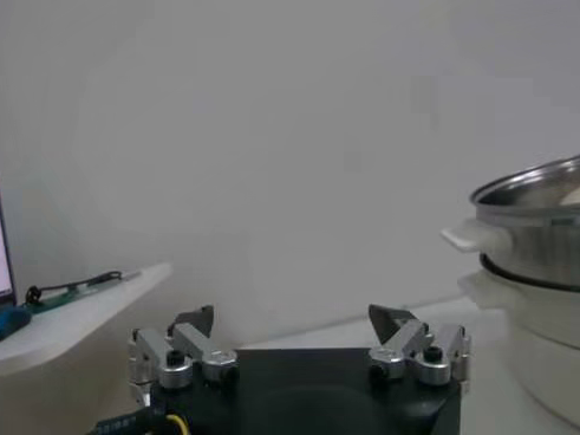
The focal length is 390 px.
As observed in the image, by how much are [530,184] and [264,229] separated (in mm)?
435

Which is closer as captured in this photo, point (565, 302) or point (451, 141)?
point (565, 302)

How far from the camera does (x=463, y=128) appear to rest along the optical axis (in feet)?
2.277

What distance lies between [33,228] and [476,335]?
0.861 m

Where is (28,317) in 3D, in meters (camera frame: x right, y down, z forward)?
(-0.342, 0.131, 0.486)

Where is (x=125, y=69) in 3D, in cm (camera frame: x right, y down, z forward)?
(-31.6, -28.4, 73.2)

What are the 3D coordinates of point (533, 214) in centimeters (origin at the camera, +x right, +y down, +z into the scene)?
(20.5, -0.2, 33.9)

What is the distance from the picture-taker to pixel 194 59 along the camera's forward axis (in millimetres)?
719

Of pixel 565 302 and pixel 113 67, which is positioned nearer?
pixel 565 302

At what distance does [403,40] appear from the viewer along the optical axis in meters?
0.685

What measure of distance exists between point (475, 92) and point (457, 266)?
30.6cm

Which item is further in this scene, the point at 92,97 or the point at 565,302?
the point at 92,97

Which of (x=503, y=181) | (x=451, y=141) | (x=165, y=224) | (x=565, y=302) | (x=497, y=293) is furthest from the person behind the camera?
(x=165, y=224)

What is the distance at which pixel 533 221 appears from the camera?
0.341 meters

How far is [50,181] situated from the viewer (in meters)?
0.777

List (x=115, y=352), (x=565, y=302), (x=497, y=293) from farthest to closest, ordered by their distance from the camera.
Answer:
1. (x=115, y=352)
2. (x=497, y=293)
3. (x=565, y=302)

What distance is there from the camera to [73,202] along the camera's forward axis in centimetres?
77.9

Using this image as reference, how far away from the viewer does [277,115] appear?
0.719 meters

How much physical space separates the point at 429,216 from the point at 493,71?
265mm

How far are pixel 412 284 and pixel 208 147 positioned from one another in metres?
0.463

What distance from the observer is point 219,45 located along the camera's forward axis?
0.713 metres

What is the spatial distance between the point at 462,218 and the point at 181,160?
532mm

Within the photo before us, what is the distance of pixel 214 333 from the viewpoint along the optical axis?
791 millimetres
